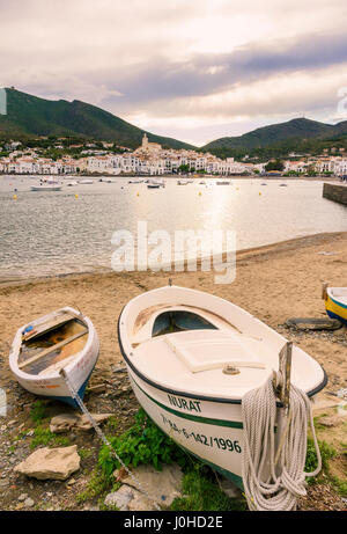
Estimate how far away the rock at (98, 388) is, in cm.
636.3
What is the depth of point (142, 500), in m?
3.770
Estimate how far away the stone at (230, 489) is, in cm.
393.9
